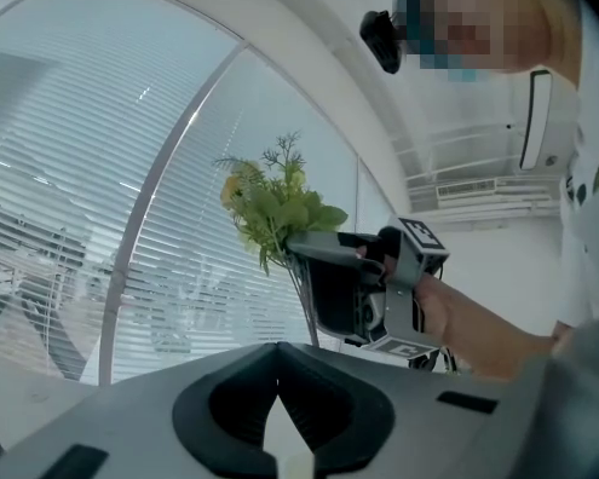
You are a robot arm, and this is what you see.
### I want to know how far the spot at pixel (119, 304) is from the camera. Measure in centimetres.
about 29.0 centimetres

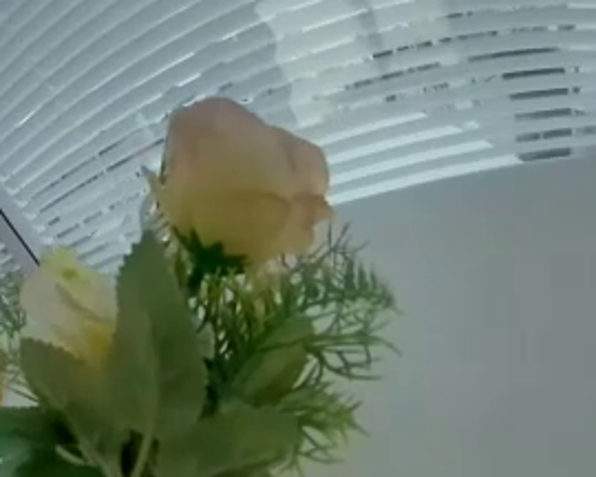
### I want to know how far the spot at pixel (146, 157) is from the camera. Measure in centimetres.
about 37.8 centimetres

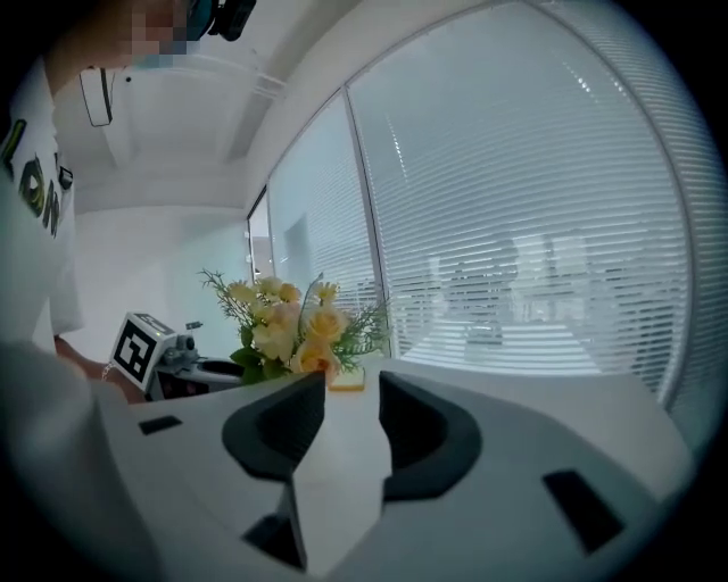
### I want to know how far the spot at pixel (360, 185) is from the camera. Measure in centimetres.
about 68.2 centimetres

